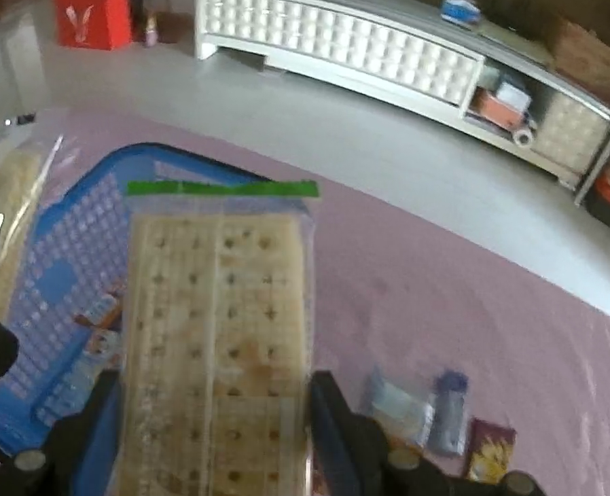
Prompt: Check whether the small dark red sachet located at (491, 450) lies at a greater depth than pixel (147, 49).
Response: Nope

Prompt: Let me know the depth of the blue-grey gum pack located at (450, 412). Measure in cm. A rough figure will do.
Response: 34 centimetres, roughly.

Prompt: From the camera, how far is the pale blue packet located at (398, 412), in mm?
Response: Approximately 335 millimetres.

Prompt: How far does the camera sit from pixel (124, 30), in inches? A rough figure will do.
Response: It's about 65 inches away.

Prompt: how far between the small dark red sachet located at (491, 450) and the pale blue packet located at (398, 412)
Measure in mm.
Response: The distance is about 104 millimetres.

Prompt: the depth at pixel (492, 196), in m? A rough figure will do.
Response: The depth is 1.35 metres.

